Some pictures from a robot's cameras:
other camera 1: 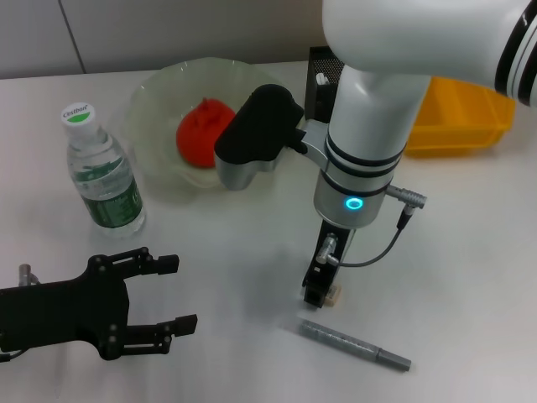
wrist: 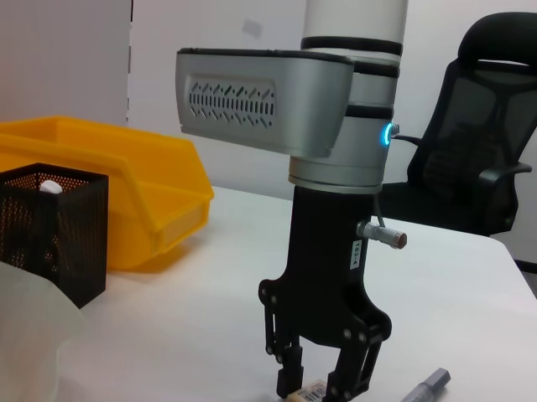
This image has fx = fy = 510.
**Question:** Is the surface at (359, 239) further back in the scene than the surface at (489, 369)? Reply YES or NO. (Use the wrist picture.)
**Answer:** NO

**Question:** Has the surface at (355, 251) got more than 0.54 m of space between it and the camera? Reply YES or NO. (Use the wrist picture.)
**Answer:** NO

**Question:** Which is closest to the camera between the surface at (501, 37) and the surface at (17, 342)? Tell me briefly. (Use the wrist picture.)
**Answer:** The surface at (17, 342), by the look of it.

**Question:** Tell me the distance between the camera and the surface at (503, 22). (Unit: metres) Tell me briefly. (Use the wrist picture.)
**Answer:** Somewhere near 1.945 m.

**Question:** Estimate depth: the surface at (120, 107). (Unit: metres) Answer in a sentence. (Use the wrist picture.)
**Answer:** It's about 0.846 m away.

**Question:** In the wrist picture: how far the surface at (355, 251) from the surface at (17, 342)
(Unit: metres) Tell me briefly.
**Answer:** About 0.232 m apart.

